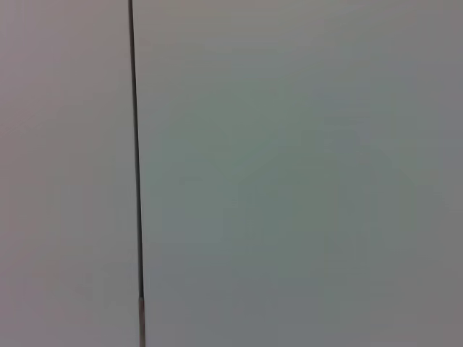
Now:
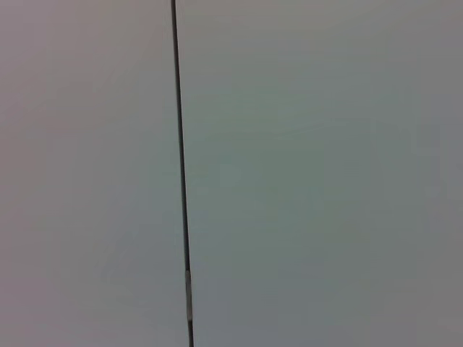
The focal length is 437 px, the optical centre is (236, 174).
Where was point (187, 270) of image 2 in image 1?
[139, 298]
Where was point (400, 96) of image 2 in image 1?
[340, 133]
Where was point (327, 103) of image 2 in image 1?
[274, 138]
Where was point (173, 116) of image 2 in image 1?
[128, 148]
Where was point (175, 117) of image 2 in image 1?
[130, 149]
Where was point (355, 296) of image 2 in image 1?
[301, 321]
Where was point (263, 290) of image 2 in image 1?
[214, 317]
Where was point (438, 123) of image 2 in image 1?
[374, 159]
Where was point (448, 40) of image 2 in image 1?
[381, 83]
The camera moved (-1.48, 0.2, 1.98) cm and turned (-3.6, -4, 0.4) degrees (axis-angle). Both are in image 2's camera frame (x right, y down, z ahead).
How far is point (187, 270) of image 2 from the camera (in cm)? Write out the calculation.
In image 1: (139, 298)
Lens distortion: small
Without the rotation = (139, 298) rotated by (3.6, 4, -0.4) degrees = (173, 268)
Shift in x = 173 - 187 = -14 px
Pixels from centre = 173 - 236 = -63 px
Depth = (focal length * move right - pixels from centre * move ahead) / shift = (437 * (-1.48) - (-63) * 1.98) / (-14) = (-646.76 - (-124.74)) / (-14) = -522.02 / (-14) = 37.3 cm
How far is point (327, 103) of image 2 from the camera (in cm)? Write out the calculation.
In image 1: (274, 138)
Lens distortion: small
Without the rotation = (274, 138) rotated by (3.6, 4, -0.4) degrees = (305, 109)
Shift in x = 305 - 327 = -22 px
Pixels from centre = 305 - 236 = 69 px
Depth = (focal length * move right - pixels from centre * move ahead) / shift = (437 * (-1.48) - 69 * 1.98) / (-22) = (-646.76 - 136.62) / (-22) = -783.38 / (-22) = 35.6 cm
